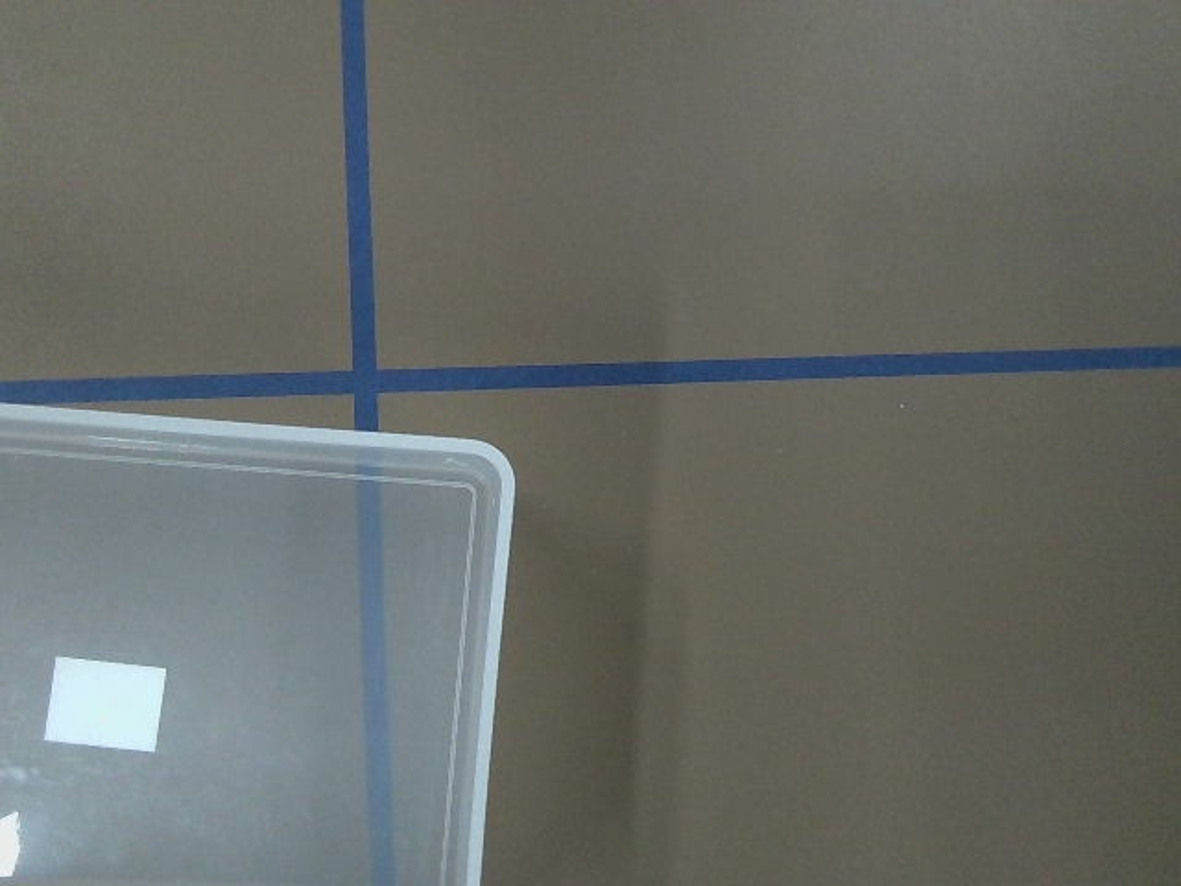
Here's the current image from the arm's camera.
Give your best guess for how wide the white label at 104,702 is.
That'd be about 44 mm.
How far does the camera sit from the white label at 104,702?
The white label at 104,702 sits about 355 mm away.
